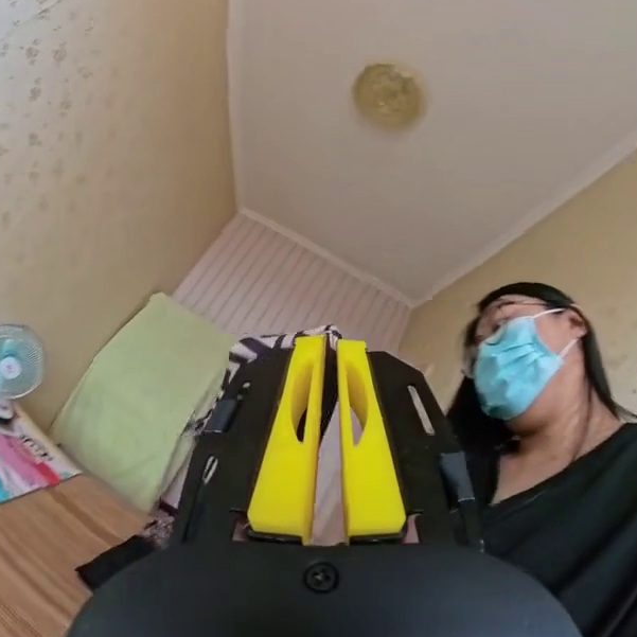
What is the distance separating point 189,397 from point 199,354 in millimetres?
437

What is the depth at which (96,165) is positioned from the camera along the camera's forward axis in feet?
5.027

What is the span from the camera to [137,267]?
97.20 inches

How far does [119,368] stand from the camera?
2474mm

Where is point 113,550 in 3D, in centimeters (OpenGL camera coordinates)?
(-89.7, -95.1, -84.2)

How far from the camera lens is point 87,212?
1.660m

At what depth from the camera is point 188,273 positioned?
3.354 metres

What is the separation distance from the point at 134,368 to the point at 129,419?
48.1cm

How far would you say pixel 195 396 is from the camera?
8.584 feet

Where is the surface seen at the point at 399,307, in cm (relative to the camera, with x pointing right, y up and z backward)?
(106.1, 14.9, -384.1)

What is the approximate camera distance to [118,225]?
6.588ft

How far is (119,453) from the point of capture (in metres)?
2.194

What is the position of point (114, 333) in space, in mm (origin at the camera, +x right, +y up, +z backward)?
(-1991, -108, -2535)

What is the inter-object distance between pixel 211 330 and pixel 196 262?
1011mm

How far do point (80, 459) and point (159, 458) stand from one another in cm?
83.7

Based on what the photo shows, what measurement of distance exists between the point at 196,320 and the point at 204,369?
0.519 m

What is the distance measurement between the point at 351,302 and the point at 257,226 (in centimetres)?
157.8

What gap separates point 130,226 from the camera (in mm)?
2153
